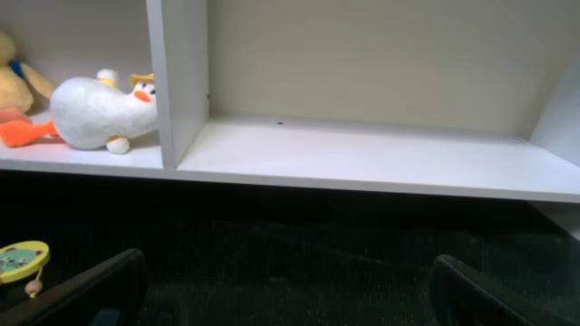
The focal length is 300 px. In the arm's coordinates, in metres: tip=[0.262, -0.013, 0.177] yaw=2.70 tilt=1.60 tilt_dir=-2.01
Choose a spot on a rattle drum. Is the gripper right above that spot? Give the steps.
Rattle drum: at (22, 263)
Where the gripper would land: below the image
Gap right in the image ≈ -0.244 m
Gap up in the image ≈ 0.127 m
Image right, in the arm's axes = (cos(yaw), sin(yaw)) = (cos(2.70), sin(2.70)) = (-0.904, 0.427)
Image up, in the arm's axes = (-sin(yaw), cos(yaw)) = (-0.427, -0.904)
Move = gap right × image right + gap up × image up = -0.244 × (-0.904, 0.427) + 0.127 × (-0.427, -0.904) = (0.166, -0.219) m
Target = tip + move = (0.262, -0.013) + (0.166, -0.219) = (0.428, -0.232) m
Length of the move = √(0.166² + (-0.219)²) = 0.275 m
Lined up (within 0.02 m)? 0.275 ≥ 0.02, so no
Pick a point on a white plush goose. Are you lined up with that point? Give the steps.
White plush goose: at (95, 114)
Where the gripper would land: below the image
Gap right in the image ≈ -0.201 m
Gap up in the image ≈ 0.216 m
Image right, in the arm's axes = (cos(yaw), sin(yaw)) = (cos(2.70), sin(2.70)) = (-0.904, 0.427)
Image up, in the arm's axes = (-sin(yaw), cos(yaw)) = (-0.427, -0.904)
Move = gap right × image right + gap up × image up = -0.201 × (-0.904, 0.427) + 0.216 × (-0.427, -0.904) = (0.089, -0.281) m
Target = tip + move = (0.262, -0.013) + (0.089, -0.281) = (0.351, -0.294) m
Length of the move = √(0.089² + (-0.281)²) = 0.295 m
Lined up (within 0.02 m)? 0.295 ≥ 0.02, so no
